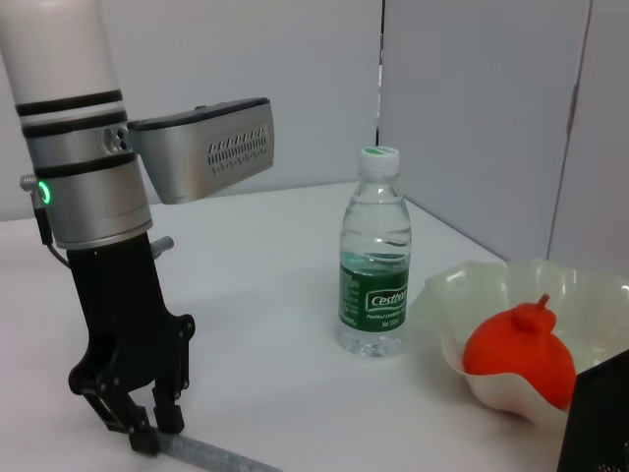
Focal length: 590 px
(1) Depth of the spot at pixel (526, 60) from the viewer in inches?
Solution: The camera is 24.5 inches from the spot at pixel (526, 60).
(2) I'd like the distance from the camera to the spot at pixel (475, 44). Use inches.
Solution: I'd say 27.4 inches.
(3) Camera distance of the spot at pixel (440, 312) in inches?
Solution: Roughly 20.6 inches.
(4) Given the spot at pixel (582, 312) and the spot at pixel (119, 130), return the one closer to the camera.
Solution: It's the spot at pixel (119, 130).
(5) Would the spot at pixel (419, 242) be more than 10 inches from the camera in this shot?
Solution: yes
(6) Estimate how far from the lens the spot at pixel (286, 335) is. Use inches.
Solution: Estimated at 21.5 inches.
